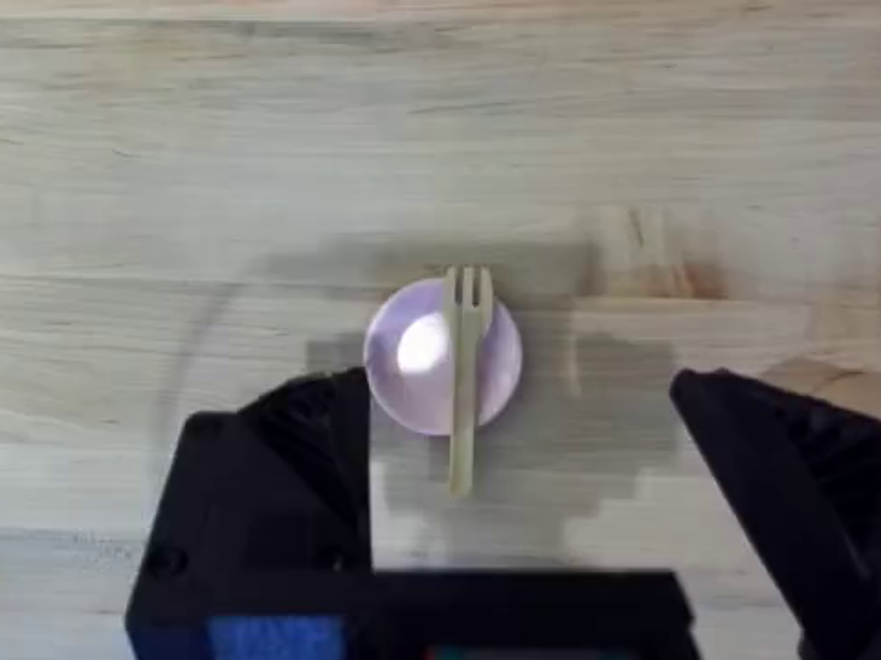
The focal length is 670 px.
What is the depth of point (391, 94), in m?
0.35
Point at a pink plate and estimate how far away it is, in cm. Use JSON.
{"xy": [413, 358], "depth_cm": 34.4}
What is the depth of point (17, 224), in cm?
36.1
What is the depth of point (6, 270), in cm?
36.2
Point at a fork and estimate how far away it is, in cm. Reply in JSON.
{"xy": [467, 374], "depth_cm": 33.2}
